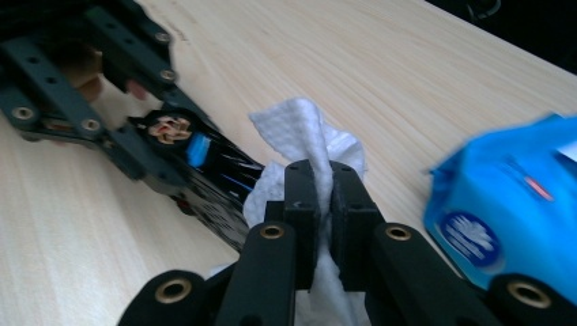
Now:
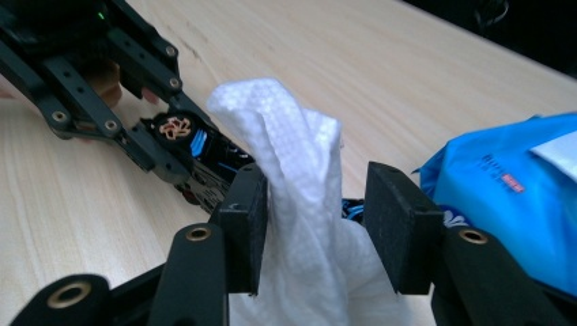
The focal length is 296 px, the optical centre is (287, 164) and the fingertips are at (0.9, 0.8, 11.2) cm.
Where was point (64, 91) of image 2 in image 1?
[30, 82]
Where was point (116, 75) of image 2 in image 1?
[96, 64]
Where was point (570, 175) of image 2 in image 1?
out of view
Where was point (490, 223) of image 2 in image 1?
[513, 231]
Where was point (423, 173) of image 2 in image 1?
[438, 175]
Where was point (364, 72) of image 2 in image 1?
[365, 62]
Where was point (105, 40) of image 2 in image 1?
[83, 20]
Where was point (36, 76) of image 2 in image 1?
out of view
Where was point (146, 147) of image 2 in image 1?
[135, 152]
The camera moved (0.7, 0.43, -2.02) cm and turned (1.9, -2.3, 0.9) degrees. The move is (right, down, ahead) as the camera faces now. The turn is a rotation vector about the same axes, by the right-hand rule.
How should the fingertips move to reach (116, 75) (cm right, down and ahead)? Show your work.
Same point in image 1: (96, 64)
Lens distortion: small
Corrected for the turn = (96, 64) rotated by (-1.9, 2.3, -0.9) degrees = (113, 80)
Disparity in y = 80 - 75 = 5 px, too small to triangulate
Depth by eye ~ 20.6 cm
Right of the camera = (x - centre x) * depth / focal length = (116 - 287) * 20.6 / 296 = -11.9 cm
Down from the camera = (y - centre y) * depth / focal length = (75 - 164) * 20.6 / 296 = -6.2 cm
Offset = (right, down, depth) - fingertips = (-11.9, -6.2, 20.6) - (0.9, 0.8, 11.2) = (-12.8, -7.0, 9.4) cm
If I closed now, would that point be between the fingertips? no
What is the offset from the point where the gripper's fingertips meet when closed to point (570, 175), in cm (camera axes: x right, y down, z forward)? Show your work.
Same point in image 1: out of view, so can't triangulate
Depth by eye ~ 15.1 cm
Right of the camera ~ 14.6 cm
Down from the camera ~ 0.6 cm
Offset = (right, down, depth) - fingertips = (14.6, 0.6, 15.1) - (0.9, 0.8, 11.2) = (13.7, -0.2, 3.9) cm
If I closed now, would that point be between the fingertips? no
